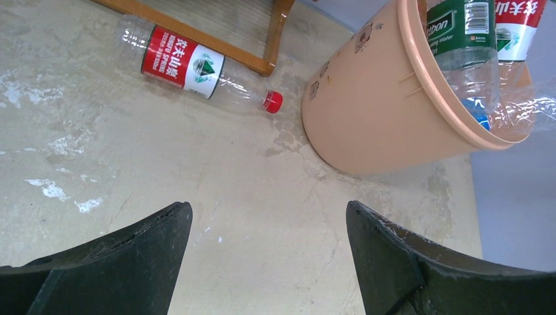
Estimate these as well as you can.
The gripper stays where it is. In which sideways direction in the picture should the label located at (180, 62) be moved to line up with it?
A: right B: left
Answer: A
Which lateral direction should the end effector move to get clear of the bottle located at (158, 54)?
A: left B: right
Answer: B
Would going 40cm forward take the gripper's fingertips beyond the bottle located at (158, 54)?
A: Yes B: No
Answer: A
